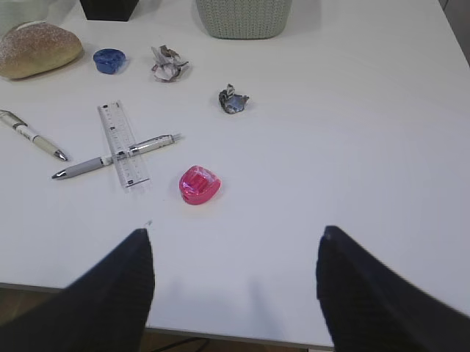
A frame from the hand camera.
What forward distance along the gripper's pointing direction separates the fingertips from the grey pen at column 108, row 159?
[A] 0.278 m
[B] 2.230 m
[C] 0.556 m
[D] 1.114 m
A
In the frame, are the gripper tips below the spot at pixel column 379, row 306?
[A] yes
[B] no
B
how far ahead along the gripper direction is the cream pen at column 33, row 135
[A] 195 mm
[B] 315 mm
B
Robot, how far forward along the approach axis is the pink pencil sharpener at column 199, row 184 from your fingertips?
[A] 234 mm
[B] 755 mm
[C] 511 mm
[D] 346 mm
A
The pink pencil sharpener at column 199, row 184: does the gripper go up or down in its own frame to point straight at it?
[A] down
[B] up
A
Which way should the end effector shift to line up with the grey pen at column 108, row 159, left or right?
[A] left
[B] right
A
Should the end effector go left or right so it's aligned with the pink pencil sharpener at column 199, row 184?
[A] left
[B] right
A
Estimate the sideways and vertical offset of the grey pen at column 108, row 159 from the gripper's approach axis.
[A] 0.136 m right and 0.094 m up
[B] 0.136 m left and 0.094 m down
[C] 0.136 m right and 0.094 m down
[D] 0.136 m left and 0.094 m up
B
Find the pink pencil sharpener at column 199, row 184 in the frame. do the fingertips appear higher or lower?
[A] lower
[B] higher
A
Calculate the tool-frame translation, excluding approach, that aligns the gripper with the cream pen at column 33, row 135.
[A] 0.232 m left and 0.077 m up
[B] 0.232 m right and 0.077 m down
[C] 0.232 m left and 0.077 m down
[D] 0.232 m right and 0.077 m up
C
